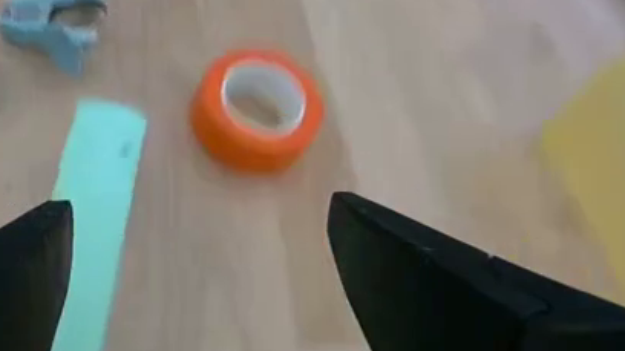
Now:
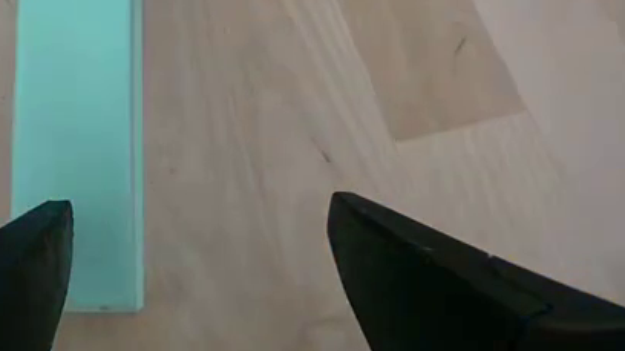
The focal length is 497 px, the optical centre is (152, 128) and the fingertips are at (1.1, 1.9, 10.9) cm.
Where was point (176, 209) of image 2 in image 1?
out of view
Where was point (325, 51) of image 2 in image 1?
[261, 260]
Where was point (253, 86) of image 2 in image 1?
[203, 278]
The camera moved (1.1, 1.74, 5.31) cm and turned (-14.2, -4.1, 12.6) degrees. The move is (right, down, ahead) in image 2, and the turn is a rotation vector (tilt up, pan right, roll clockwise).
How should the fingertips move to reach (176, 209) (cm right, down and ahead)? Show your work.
In image 1: out of view, so can't triangulate
Depth ≈ 15.1 cm
Right of the camera = (x − centre x) × depth / focal length = (176 − 152) × 15.1 / 497 = 0.7 cm
Down from the camera = (y − centre y) × depth / focal length = (209 − 128) × 15.1 / 497 = 2.5 cm
Offset = (right, down, depth) − fingertips = (0.7, 2.5, 15.1) − (1.1, 1.9, 10.9) = (-0.4, 0.6, 4.2) cm
Between the fingers? no
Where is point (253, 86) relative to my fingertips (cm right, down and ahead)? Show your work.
In image 1: (203, 278)
Lens distortion: small
Corrected for the turn = (203, 278) rotated by (14.2, 4.1, -12.6) degrees = (254, 134)
Parallax in y = 134 − 86 = 48 px
Pixels from centre = 134 − 128 = 6 px
Depth = (focal length × move down − pixels from centre × move ahead) / parallax = (497 × 1.74 − 6 × 5.31) / 48 = (864.78 − 31.86) / 48 = 832.92 / 48 = 17.4 cm
Right of the camera = (x − centre x) × depth / focal length = (253 − 152) × 17.4 / 497 = 3.5 cm
Down from the camera = (y − centre y) × depth / focal length = (86 − 128) × 17.4 / 497 = -1.5 cm
Offset = (right, down, depth) − fingertips = (3.5, -1.5, 17.4) − (1.1, 1.9, 10.9) = (2.4, -3.4, 6.5) cm
Between the fingers? no
